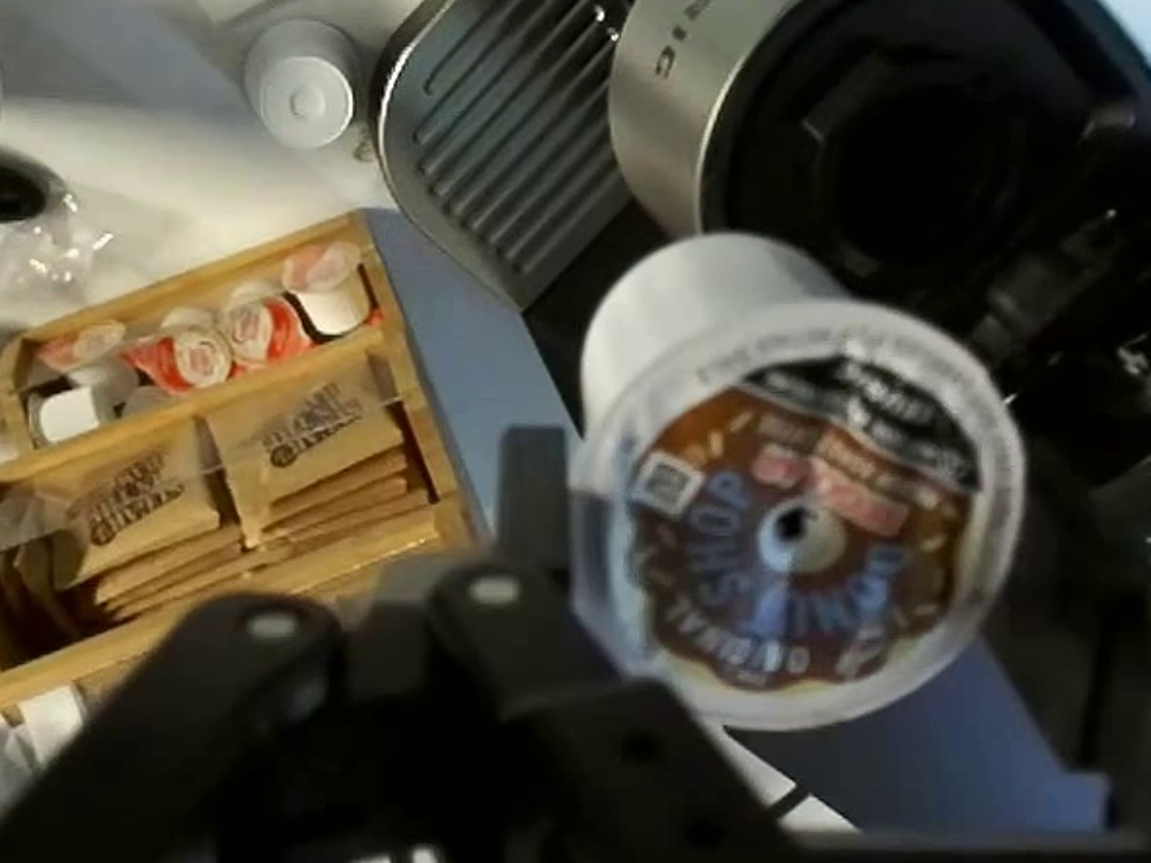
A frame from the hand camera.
Prompt: the depth at the small whitish cup located at (304, 86) (inches)? Roughly is fine. Digits only.
Response: 22

Prompt: Does the small whitish cup located at (304, 86) measure less than 3 inches from side to side? (yes/no)
Response: Yes

Prompt: Range to the coffee pod located at (801, 505) (inches)? Roughly is fine. Digits only.
Response: 6

Prompt: Looking at this photo, what's the depth of the coffee maker located at (762, 36) (inches)? Roughly is fine. Digits only.
Response: 13

